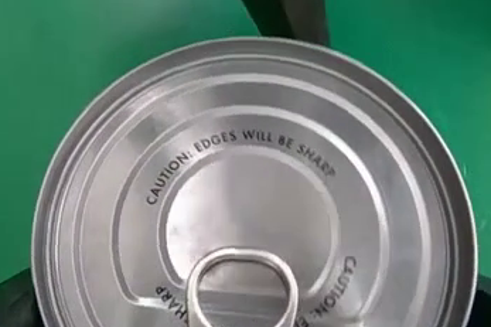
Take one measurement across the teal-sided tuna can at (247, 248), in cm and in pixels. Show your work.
Real size ≈ 8.5 cm
Edge pixels: (31, 248), (476, 248)
Size in the image = 476 - 31 = 445 px
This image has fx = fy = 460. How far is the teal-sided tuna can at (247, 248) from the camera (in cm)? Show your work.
Depth = focal length × real size / size in the image = 460 × 8.5 / 445 = 8.8 cm
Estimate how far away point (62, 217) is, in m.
0.09
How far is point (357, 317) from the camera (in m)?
0.09
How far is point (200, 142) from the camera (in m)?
0.10
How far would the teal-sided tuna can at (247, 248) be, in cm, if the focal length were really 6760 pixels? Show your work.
Depth = focal length × real size / size in the image = 6760 × 8.5 / 445 = 129.1 cm
